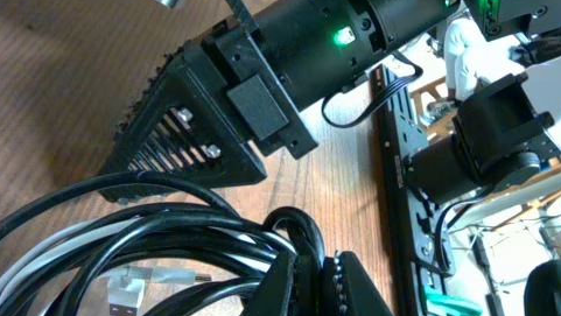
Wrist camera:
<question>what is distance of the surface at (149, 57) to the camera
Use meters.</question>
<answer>I'd estimate 0.290 m.</answer>
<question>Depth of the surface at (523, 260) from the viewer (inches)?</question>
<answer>Somewhere near 100.6 in.</answer>
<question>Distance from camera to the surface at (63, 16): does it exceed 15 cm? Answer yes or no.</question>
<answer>yes</answer>
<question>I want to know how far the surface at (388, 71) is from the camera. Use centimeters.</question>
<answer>Maybe 51.6 cm.</answer>
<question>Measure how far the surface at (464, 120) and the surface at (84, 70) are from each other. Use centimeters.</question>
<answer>It comes to 31.2 cm.</answer>
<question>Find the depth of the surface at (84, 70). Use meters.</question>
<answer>Close to 0.251 m.</answer>
